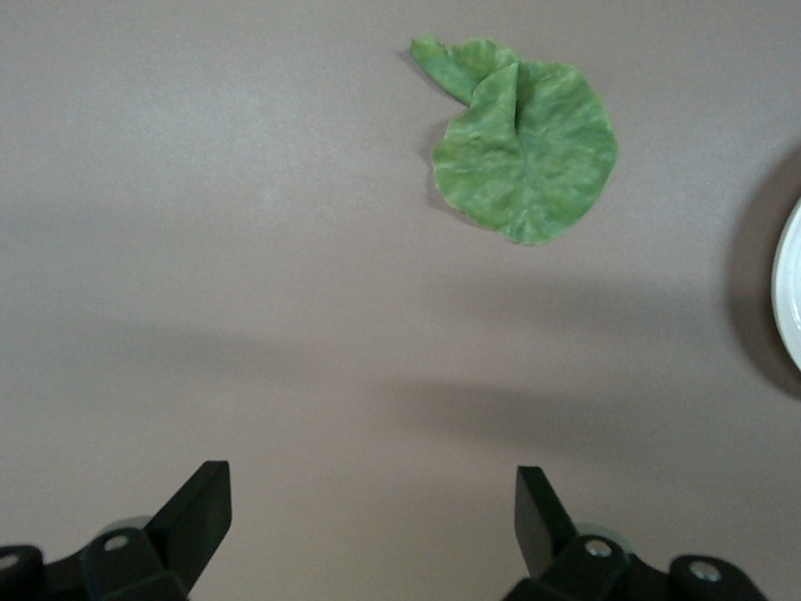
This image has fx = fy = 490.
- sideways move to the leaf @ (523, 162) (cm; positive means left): -8.4
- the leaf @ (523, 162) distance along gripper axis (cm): 15.1
